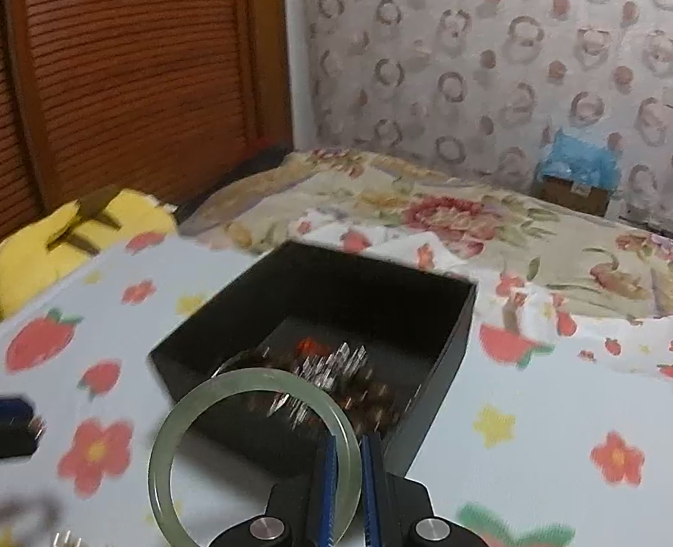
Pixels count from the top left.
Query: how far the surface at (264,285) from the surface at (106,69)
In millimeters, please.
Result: 891 mm
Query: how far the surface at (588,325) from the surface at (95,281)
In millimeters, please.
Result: 747 mm
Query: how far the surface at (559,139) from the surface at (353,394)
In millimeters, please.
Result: 1920 mm
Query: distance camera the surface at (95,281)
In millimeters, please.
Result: 377 mm
